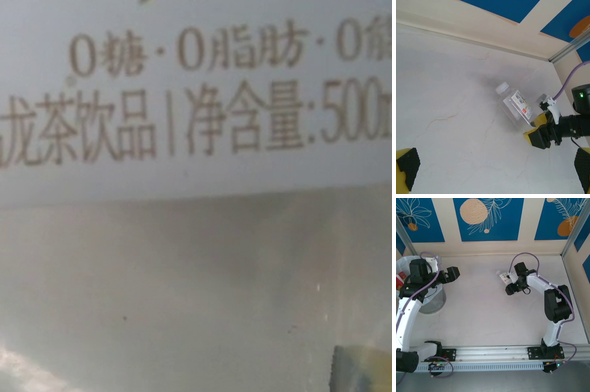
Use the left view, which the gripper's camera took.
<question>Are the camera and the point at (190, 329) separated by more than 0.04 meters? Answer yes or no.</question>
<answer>yes</answer>
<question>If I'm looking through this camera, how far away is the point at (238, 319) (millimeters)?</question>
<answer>about 97 millimeters</answer>
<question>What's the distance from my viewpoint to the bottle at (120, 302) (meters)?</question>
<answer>about 0.095 meters</answer>
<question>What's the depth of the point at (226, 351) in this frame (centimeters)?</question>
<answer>about 9.8 centimeters</answer>
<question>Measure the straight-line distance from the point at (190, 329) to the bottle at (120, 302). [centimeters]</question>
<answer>about 1.4 centimeters</answer>
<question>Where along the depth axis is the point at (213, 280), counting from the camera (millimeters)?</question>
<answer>about 95 millimeters</answer>
